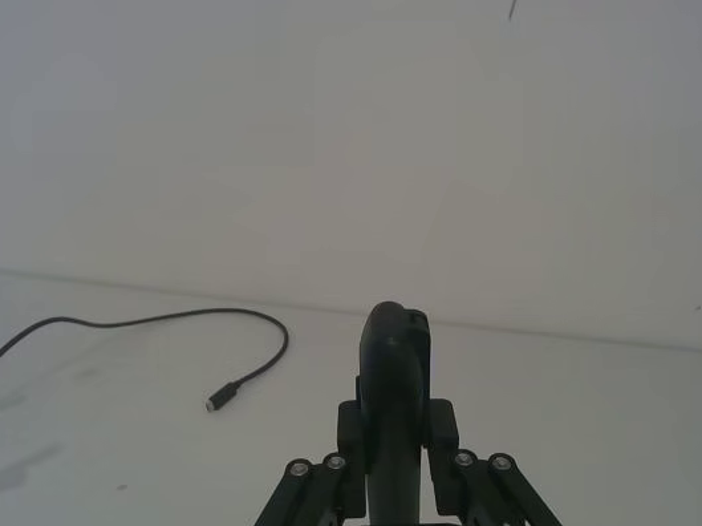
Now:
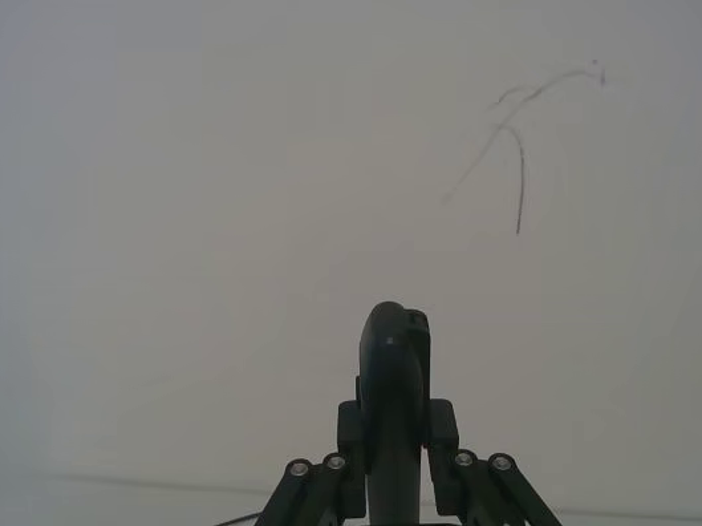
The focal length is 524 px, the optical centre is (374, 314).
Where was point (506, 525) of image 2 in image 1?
on the gripper
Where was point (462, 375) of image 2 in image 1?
[429, 180]
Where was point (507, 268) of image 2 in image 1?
[496, 57]
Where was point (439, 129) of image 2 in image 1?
out of view
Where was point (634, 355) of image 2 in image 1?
[610, 173]
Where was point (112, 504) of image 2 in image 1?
[35, 295]
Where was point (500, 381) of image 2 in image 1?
[468, 190]
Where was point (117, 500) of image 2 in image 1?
[41, 291]
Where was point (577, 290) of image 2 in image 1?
[567, 91]
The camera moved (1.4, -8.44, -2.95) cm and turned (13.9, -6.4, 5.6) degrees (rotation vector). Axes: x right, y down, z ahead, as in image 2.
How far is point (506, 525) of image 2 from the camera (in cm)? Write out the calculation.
Match in image 1: it moves with the camera, so can't triangulate
Depth ≈ 12.7 cm
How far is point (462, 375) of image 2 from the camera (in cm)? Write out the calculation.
Match in image 1: (429, 180)
Lens distortion: small
Corrected for the turn = (429, 180) rotated by (-13.9, 6.4, -5.6) degrees = (479, 301)
Parallax in y = 301 − 375 = -74 px
Pixels from centre = 301 − 314 = -13 px
Depth = (focal length × move down − pixels from centre × move ahead) / parallax = (524 × (-8.44) − (-13) × (-2.95)) / (-74) = (-4422.56 − 38.35) / (-74) = -4460.91 / (-74) = 60.3 cm
